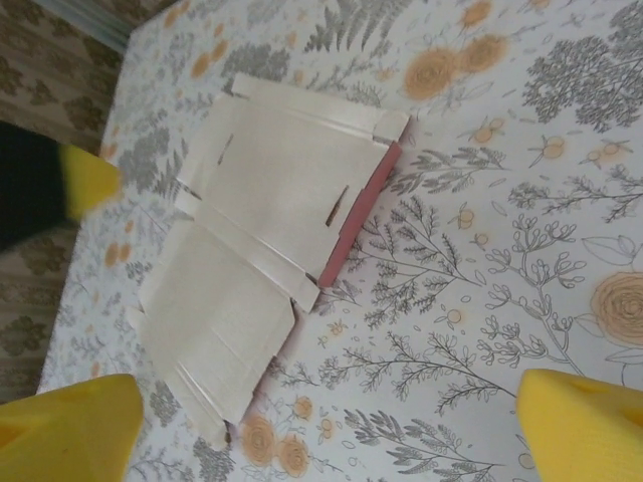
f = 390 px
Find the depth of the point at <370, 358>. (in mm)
291 millimetres.
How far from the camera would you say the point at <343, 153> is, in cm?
35.5 centimetres.
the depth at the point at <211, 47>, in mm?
547 millimetres.
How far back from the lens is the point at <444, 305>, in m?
0.268 metres.
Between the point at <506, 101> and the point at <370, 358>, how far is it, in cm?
20.9 centimetres.
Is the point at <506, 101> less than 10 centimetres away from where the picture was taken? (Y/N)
N.
